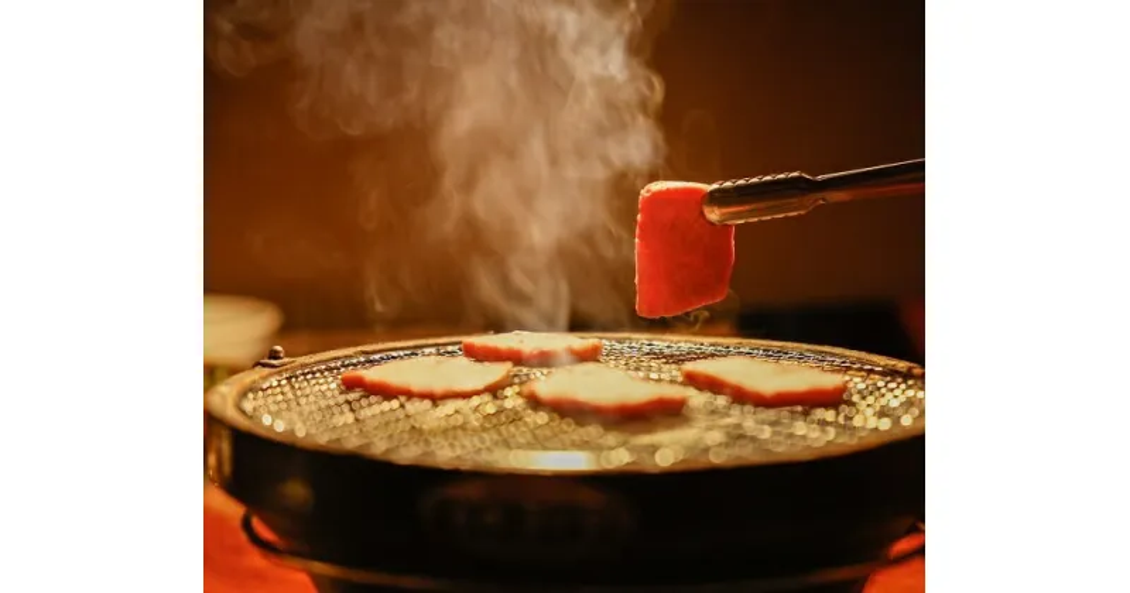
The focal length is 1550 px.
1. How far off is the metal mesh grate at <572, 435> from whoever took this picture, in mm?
602 mm
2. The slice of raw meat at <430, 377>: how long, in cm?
7.0 cm
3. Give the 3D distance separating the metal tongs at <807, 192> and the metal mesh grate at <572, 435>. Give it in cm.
13.7 cm
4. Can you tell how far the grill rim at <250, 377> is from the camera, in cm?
66.0 cm
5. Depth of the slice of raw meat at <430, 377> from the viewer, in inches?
25.6 in
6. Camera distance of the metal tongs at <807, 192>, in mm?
625 mm
